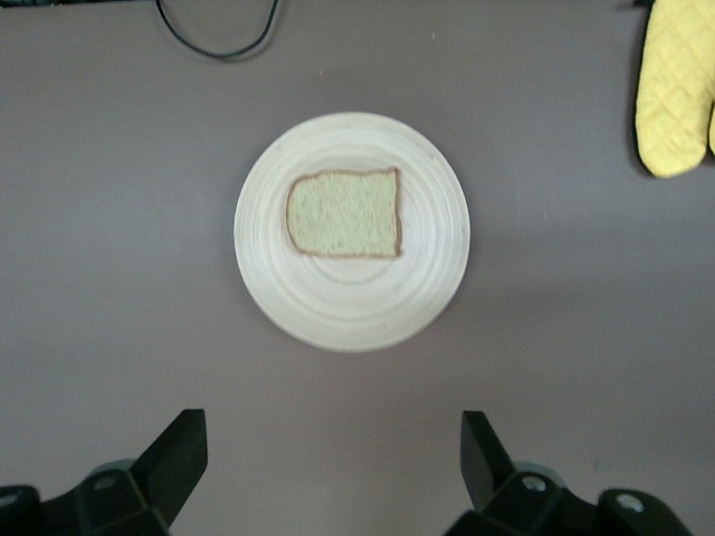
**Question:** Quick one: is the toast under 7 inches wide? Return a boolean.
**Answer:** true

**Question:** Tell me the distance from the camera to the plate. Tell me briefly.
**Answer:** That's 23.2 inches.

